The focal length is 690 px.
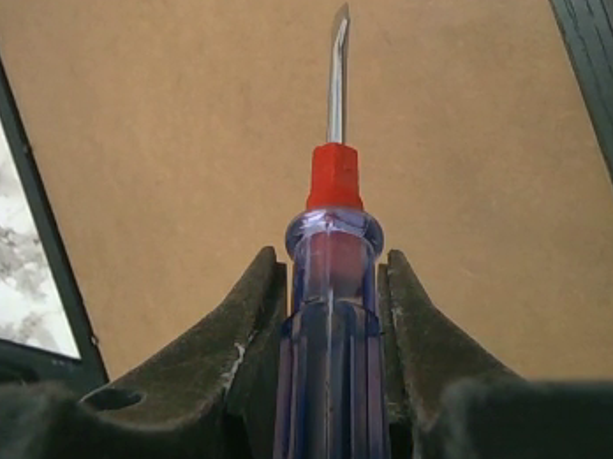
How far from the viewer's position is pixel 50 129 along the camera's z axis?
392mm

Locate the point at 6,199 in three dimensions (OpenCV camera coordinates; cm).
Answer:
(-19.1, -2.0, 45.8)

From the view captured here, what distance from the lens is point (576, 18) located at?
0.660ft

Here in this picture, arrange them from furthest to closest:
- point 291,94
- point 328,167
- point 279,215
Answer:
point 279,215 → point 291,94 → point 328,167

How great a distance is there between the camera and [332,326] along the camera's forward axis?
119 millimetres

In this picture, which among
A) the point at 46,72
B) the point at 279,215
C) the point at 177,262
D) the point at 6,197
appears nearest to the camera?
the point at 279,215

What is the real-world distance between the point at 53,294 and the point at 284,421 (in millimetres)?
385

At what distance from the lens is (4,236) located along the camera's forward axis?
471 millimetres

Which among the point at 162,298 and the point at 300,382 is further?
the point at 162,298

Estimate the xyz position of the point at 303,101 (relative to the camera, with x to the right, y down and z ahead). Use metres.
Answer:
(-0.001, -0.052, 0.275)

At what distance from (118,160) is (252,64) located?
0.354 feet

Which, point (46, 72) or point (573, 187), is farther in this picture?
point (46, 72)

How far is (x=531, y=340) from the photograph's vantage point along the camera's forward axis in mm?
239

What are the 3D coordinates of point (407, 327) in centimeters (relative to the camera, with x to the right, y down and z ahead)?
(1.5, 1.4, 9.9)

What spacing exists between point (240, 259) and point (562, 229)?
0.151 metres

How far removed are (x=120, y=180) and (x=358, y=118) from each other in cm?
15.4

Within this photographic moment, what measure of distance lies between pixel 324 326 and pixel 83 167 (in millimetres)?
292

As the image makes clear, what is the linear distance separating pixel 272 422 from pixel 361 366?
0.028 m

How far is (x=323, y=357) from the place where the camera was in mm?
114

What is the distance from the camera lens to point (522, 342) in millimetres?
241

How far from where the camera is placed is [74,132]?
0.377 m

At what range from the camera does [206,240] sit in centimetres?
33.2

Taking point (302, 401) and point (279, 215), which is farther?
point (279, 215)
